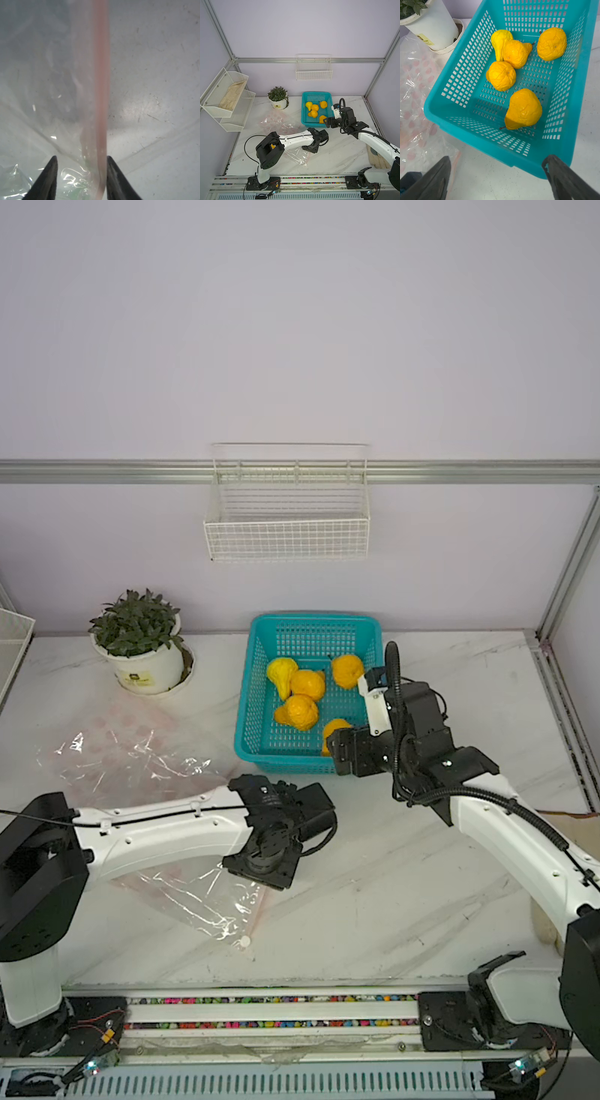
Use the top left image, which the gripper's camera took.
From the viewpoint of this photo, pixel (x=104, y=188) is 14.0 cm away.
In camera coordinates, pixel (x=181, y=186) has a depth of 14.9 cm.
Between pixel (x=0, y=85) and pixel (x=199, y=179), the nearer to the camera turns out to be pixel (x=0, y=85).
